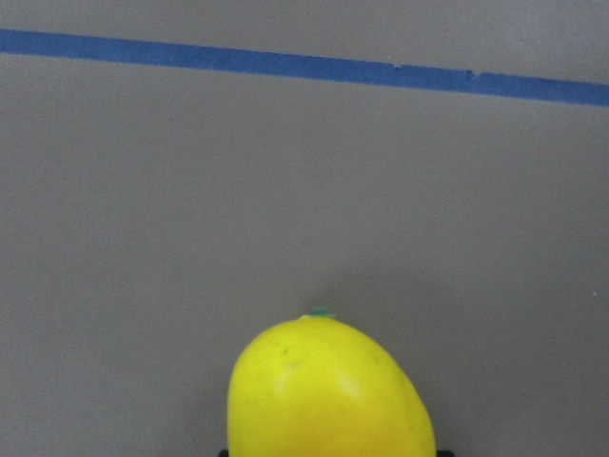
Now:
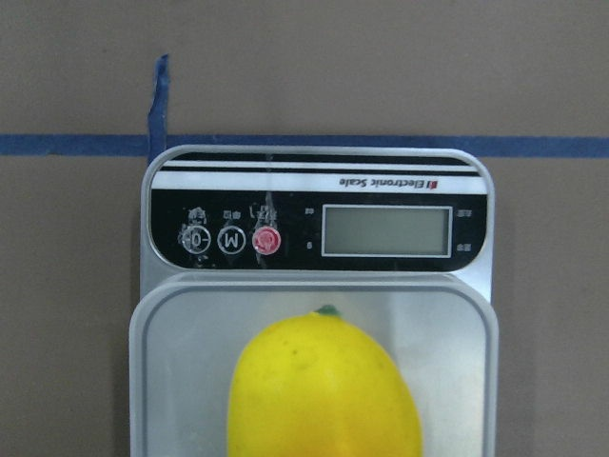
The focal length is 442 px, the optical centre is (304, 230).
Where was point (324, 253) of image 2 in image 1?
out of view
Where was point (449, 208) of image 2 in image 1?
out of view
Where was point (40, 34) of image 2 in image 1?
out of view
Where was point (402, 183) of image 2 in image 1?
out of view
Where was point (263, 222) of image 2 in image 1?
out of view
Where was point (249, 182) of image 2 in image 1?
out of view
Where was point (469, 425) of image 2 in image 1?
out of view
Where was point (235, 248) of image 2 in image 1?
out of view
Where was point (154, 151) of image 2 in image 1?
out of view
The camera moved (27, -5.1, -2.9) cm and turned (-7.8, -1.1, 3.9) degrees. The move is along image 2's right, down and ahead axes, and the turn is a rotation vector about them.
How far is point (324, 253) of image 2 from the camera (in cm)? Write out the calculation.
Match in image 1: out of view, so can't triangulate
Estimated depth ≈ 18.3 cm
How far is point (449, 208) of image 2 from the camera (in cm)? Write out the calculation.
Match in image 1: out of view, so can't triangulate
Estimated depth ≈ 18.3 cm
